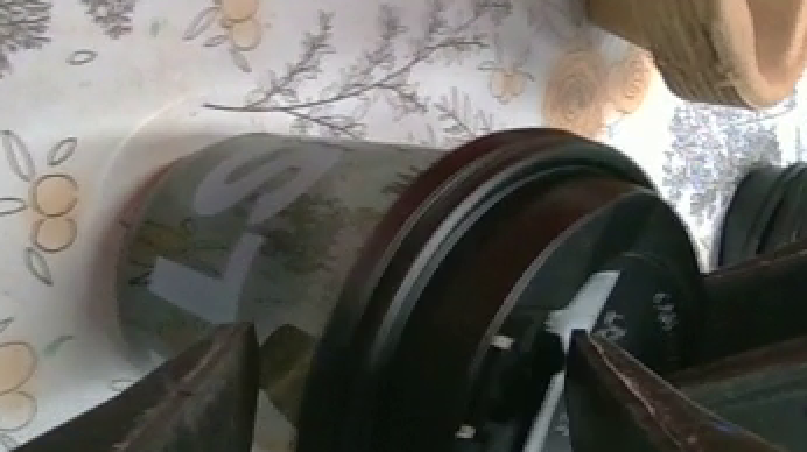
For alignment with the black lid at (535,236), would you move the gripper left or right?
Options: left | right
right
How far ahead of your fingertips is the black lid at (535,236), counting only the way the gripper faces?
9 mm.
